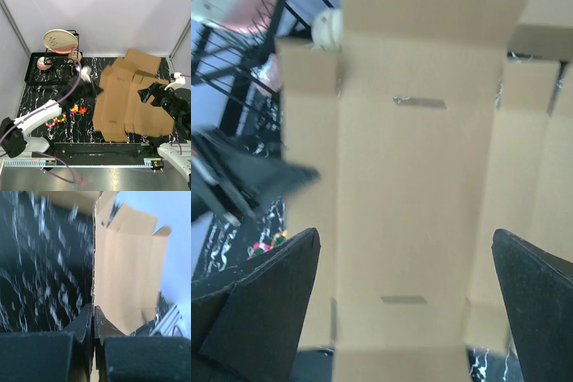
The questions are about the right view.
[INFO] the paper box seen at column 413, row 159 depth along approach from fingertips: 18.6 cm
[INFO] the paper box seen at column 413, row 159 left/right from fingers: right: 0.9 cm
